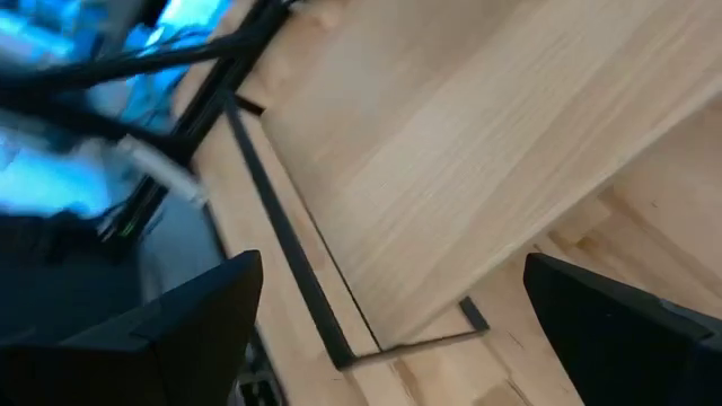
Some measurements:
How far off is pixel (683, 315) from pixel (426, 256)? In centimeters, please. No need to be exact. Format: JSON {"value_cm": 11}
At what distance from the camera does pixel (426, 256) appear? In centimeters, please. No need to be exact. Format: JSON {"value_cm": 18}
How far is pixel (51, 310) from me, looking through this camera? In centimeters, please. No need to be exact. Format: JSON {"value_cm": 57}
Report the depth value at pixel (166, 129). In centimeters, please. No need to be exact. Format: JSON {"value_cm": 62}
